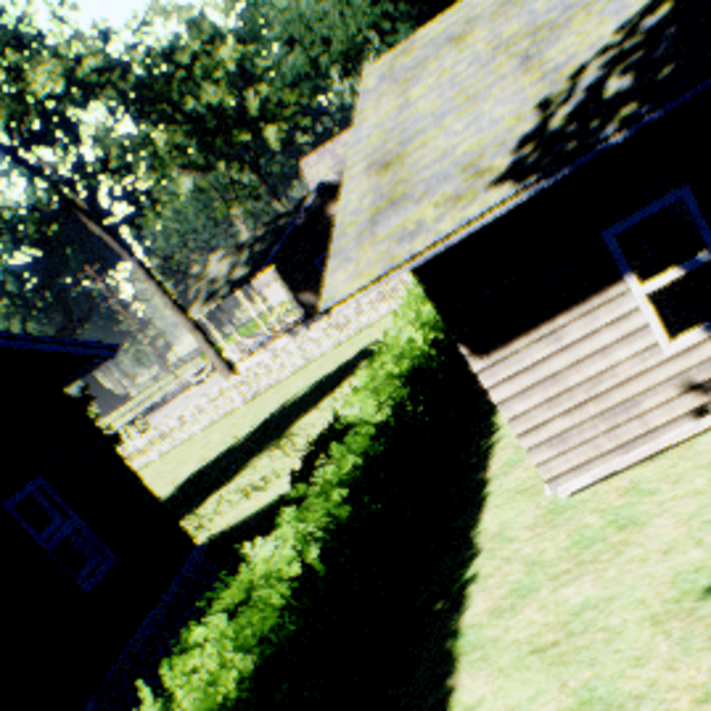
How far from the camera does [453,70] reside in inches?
466

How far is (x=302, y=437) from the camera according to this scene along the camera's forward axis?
83.4 feet

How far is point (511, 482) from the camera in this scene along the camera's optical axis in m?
12.0

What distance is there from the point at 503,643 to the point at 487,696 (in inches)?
30.5

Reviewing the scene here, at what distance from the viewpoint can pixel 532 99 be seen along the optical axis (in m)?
9.39

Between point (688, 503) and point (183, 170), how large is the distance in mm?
72518

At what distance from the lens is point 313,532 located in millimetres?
9443

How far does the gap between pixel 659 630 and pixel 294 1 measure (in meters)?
49.7

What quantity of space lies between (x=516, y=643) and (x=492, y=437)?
672 cm

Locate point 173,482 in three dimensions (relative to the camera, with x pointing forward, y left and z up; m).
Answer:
(33.32, 6.52, -4.95)

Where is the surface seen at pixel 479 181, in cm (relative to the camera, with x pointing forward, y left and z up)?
(878, -129, 168)

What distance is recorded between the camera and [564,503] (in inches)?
404

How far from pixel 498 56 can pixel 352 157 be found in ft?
7.41

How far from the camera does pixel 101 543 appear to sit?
43.7 ft

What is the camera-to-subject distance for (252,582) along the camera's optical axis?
9.66 metres

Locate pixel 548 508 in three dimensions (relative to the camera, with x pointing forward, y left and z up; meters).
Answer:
(10.41, -2.45, -1.95)

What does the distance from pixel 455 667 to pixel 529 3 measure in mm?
8503

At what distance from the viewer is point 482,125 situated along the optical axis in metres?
9.79
